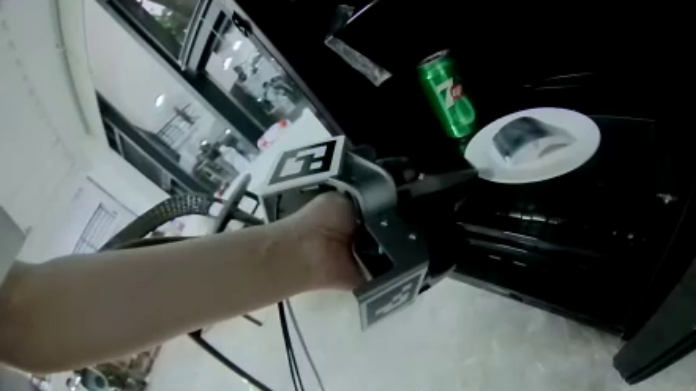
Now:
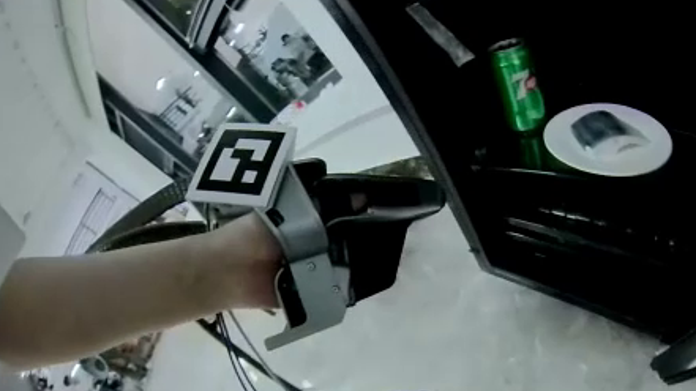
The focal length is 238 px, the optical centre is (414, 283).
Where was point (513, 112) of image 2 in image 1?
[447, 120]
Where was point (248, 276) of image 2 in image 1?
moved
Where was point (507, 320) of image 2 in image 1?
[466, 323]
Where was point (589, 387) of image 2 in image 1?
[547, 388]
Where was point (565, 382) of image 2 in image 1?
[522, 383]
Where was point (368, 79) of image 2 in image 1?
hidden
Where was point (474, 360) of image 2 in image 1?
[434, 363]
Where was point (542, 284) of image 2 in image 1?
[496, 286]
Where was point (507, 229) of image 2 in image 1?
[458, 234]
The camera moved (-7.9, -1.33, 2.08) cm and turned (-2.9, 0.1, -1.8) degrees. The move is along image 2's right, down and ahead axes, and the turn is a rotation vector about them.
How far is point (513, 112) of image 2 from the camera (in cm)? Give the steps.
Same point in image 1: (447, 120)
Lens distortion: too large to triangulate
Depth by eye ≈ 25.7 cm
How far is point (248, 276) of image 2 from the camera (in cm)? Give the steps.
Same point in image 1: it moved, so can't triangulate
Depth by eye ≈ 13.5 cm
